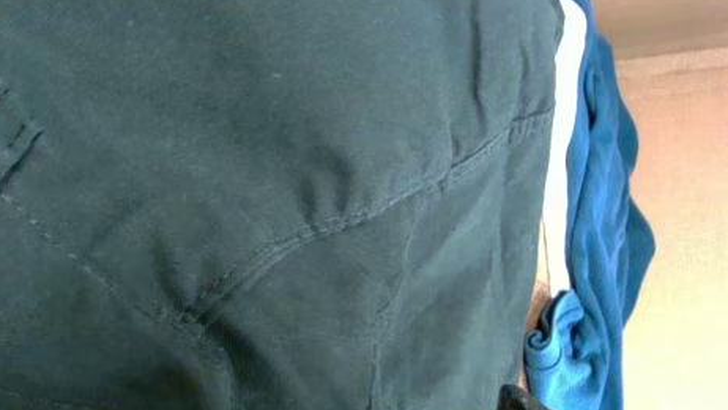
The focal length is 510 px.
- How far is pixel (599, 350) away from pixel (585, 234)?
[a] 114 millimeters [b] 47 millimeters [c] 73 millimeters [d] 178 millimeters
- [a]
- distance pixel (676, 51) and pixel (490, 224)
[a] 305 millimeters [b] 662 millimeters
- [b]
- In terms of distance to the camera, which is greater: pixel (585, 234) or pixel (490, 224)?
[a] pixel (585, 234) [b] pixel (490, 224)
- [a]
